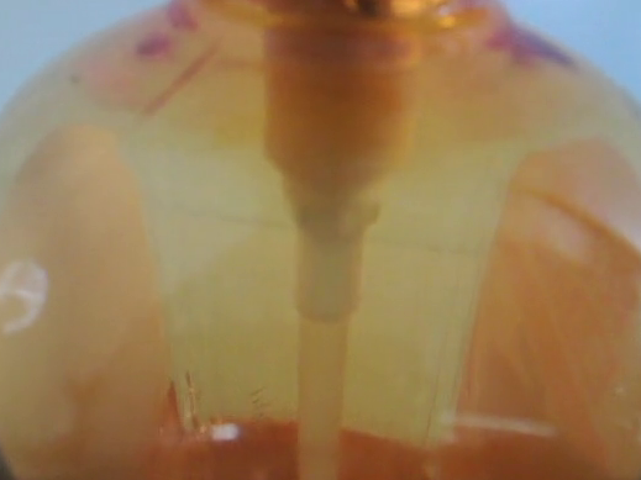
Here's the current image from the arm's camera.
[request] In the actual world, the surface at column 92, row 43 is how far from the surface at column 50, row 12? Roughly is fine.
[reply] I'd say 3cm.
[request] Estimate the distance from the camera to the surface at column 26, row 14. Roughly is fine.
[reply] Looks like 38cm.
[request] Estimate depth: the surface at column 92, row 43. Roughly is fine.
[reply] Approximately 40cm.
